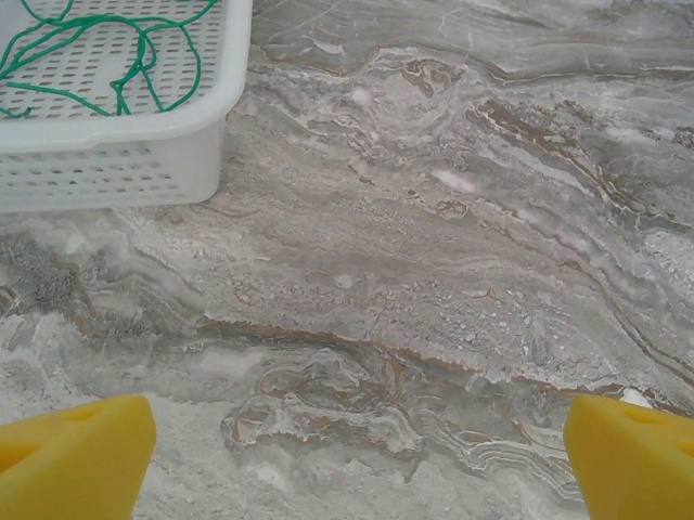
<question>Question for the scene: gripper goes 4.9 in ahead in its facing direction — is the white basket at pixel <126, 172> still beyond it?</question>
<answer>yes</answer>
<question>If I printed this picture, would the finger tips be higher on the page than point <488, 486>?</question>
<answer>Yes.</answer>
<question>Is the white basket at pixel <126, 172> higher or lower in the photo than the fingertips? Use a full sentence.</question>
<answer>The white basket at pixel <126, 172> is higher in the photo.</answer>
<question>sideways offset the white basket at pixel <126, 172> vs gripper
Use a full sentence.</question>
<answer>The left/right gap between the gripper fingers and the white basket at pixel <126, 172> measures 126 mm to the left.</answer>
